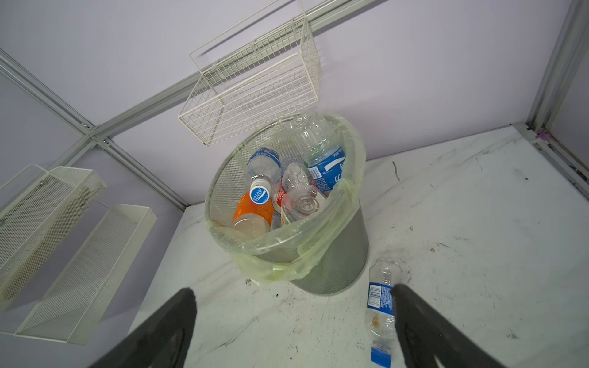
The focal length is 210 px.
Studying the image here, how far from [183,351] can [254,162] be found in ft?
1.024

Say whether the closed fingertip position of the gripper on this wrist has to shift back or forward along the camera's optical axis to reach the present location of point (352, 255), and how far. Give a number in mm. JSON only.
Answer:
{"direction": "forward", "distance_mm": 297}

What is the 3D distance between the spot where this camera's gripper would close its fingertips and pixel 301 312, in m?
0.423

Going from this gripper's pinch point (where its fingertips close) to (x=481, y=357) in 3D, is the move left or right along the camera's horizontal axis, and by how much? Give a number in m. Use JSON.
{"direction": "right", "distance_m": 0.052}

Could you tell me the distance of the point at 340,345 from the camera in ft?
1.277

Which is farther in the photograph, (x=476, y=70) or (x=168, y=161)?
(x=168, y=161)

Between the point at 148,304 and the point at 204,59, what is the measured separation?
0.704 meters

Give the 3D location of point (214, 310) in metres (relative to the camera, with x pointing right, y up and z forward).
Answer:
(-0.203, -0.327, 0.544)

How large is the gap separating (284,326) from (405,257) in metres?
0.295

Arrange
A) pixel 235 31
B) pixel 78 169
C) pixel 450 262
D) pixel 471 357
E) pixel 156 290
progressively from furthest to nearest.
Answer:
1. pixel 156 290
2. pixel 78 169
3. pixel 235 31
4. pixel 450 262
5. pixel 471 357

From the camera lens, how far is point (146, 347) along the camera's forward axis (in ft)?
0.217

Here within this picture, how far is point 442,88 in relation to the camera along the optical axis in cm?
48.5

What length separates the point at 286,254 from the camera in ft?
0.875

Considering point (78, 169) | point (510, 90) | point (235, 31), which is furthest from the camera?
point (78, 169)

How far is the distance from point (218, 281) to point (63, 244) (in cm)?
42.5

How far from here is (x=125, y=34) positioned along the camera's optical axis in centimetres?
46.3

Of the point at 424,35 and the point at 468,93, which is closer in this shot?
the point at 424,35

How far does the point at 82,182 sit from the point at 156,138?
22.7cm

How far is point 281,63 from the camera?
46.0cm

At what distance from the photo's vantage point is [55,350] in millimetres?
520

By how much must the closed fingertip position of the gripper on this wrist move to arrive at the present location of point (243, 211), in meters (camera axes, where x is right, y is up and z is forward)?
(-0.073, 0.002, 0.227)

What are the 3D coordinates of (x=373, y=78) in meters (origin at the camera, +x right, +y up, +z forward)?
(0.192, 0.218, 0.484)

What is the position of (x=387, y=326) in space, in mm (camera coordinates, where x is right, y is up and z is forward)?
(175, -253, 377)

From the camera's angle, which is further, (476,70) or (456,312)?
(476,70)

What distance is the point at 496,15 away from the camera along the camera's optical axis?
0.384m

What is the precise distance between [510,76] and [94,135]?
113.0 centimetres

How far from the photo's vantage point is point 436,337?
0.065 meters
